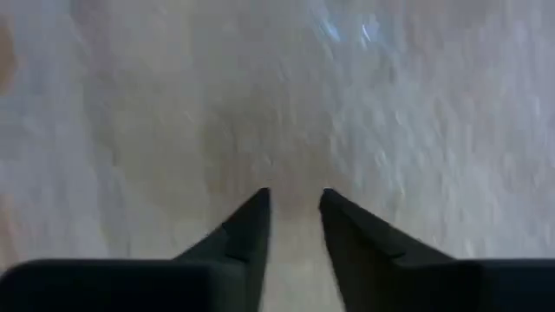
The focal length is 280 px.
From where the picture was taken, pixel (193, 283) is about 3.5 cm away.
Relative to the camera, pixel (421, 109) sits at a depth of 10.7 cm.
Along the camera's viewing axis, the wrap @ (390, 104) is 10.6 cm out.
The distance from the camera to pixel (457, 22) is 10.3 cm.
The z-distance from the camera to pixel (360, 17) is 10.1 cm.
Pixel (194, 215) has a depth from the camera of 10.8 cm.
